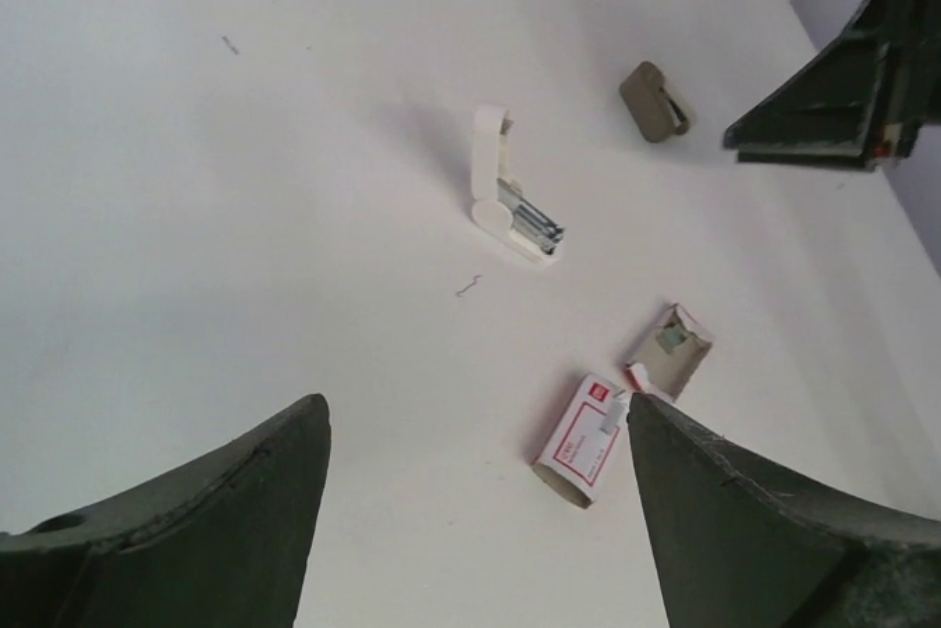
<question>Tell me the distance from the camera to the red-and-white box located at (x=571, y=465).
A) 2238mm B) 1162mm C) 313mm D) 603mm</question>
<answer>C</answer>
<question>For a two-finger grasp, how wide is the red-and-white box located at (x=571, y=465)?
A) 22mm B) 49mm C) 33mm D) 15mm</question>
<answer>C</answer>
